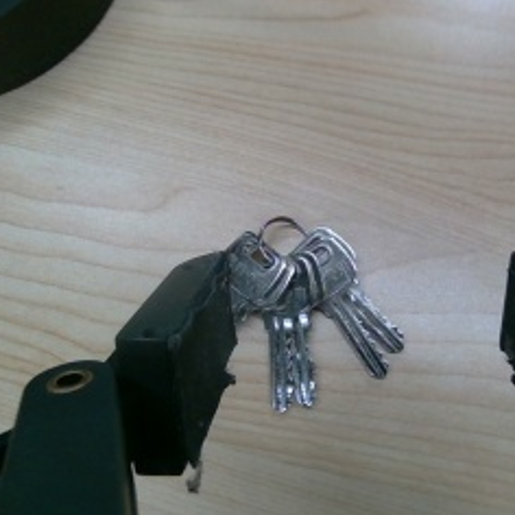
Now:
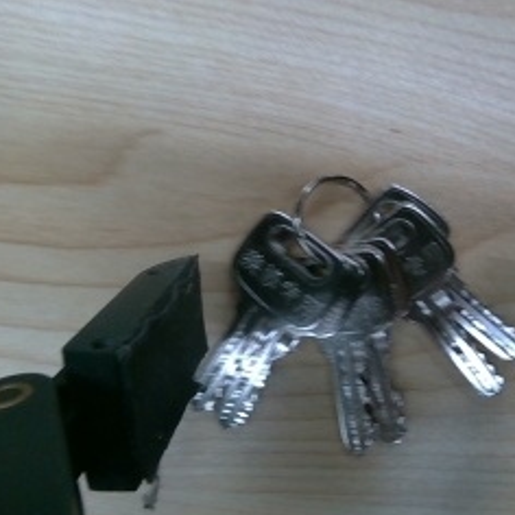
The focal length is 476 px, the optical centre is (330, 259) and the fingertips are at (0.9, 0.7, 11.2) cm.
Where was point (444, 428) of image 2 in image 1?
[345, 403]
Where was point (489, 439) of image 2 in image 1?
[380, 417]
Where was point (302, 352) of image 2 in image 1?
[250, 328]
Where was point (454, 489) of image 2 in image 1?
[352, 459]
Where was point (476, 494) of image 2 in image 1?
[369, 466]
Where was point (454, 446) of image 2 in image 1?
[352, 419]
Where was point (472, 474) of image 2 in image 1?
[366, 447]
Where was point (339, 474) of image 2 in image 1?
[264, 431]
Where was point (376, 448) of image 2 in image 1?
[294, 411]
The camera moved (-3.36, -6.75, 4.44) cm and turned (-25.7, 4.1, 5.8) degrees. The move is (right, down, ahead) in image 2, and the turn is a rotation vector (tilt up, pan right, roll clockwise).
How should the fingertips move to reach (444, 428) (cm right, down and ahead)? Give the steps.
Same point in image 1: (345, 403)
Lens distortion: small
With the camera's turn undone = (345, 403) rotated by (25.7, -4.1, -5.8) degrees = (314, 185)
Parallax in y = 185 - 428 = -243 px
Pixels from centre = 185 - 259 = -74 px
Depth = (focal length * move down - pixels from centre * move ahead) / parallax = (476 * (-6.75) - (-74) * 4.44) / (-243) = (-3213 - (-328.56)) / (-243) = -2884.44 / (-243) = 11.9 cm
Right of the camera = (x - centre x) * depth / focal length = (444 - 330) * 11.9 / 476 = 2.9 cm
Down from the camera = (y - centre y) * depth / focal length = (428 - 259) * 11.9 / 476 = 4.2 cm
Offset = (right, down, depth) - fingertips = (2.9, 4.2, 11.9) - (0.9, 0.7, 11.2) = (2.0, 3.5, 0.7) cm
Would closing now pinch that exact spot? no
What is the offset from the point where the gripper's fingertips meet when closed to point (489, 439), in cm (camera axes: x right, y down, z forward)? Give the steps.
Same point in image 1: (380, 417)
Lens distortion: small
With the camera's turn undone = (380, 417) rotated by (25.7, -4.1, -5.8) degrees = (348, 194)
Parallax in y = 194 - 439 = -245 px
Pixels from centre = 194 - 259 = -65 px
Depth = (focal length * move down - pixels from centre * move ahead) / parallax = (476 * (-6.75) - (-65) * 4.44) / (-245) = (-3213 - (-288.6)) / (-245) = -2924.4 / (-245) = 11.9 cm
Right of the camera = (x - centre x) * depth / focal length = (489 - 330) * 11.9 / 476 = 4.0 cm
Down from the camera = (y - centre y) * depth / focal length = (439 - 259) * 11.9 / 476 = 4.5 cm
Offset = (right, down, depth) - fingertips = (4.0, 4.5, 11.9) - (0.9, 0.7, 11.2) = (3.1, 3.8, 0.7) cm
Would closing now pinch that exact spot? no
